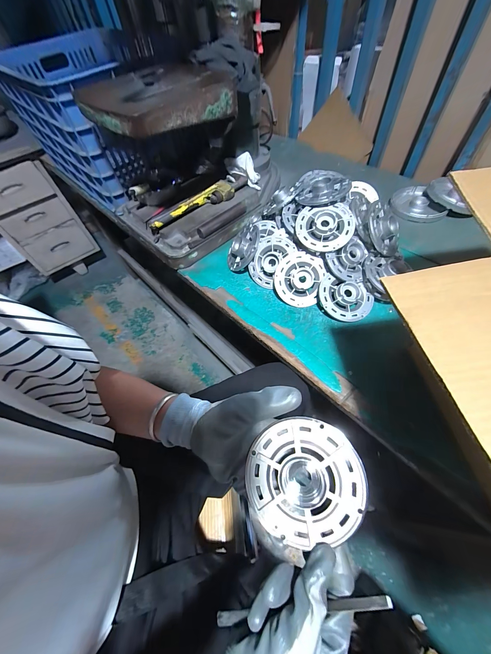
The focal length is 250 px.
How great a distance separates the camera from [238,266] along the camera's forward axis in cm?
57.3

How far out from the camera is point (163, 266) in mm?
1741

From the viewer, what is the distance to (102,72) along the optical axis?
57.3 cm

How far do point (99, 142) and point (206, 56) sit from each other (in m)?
0.332

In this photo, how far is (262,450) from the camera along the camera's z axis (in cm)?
25.3

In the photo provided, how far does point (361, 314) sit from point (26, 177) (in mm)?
1646

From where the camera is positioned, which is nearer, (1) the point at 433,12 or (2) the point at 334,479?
(2) the point at 334,479

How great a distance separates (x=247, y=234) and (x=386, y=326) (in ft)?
1.163

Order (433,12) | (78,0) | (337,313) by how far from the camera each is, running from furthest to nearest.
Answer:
1. (78,0)
2. (433,12)
3. (337,313)

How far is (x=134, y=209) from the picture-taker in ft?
2.188

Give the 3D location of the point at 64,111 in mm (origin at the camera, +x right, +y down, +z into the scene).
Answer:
(-434, -516, 590)

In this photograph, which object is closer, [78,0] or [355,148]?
[355,148]

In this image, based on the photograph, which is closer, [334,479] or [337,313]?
[334,479]

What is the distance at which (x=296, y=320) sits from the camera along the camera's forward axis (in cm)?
49.7

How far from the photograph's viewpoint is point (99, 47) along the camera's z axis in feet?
3.011

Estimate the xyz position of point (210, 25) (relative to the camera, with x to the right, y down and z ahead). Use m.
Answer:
(-0.108, -0.922, 0.751)

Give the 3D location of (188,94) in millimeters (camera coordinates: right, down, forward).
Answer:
(-107, -437, 461)

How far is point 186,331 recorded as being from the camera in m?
1.356

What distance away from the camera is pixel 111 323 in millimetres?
1449

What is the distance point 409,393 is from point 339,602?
0.946 ft

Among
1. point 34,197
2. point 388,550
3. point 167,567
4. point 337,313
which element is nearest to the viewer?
point 167,567

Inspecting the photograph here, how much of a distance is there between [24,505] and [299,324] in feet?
1.425

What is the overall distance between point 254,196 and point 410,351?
1.776 feet
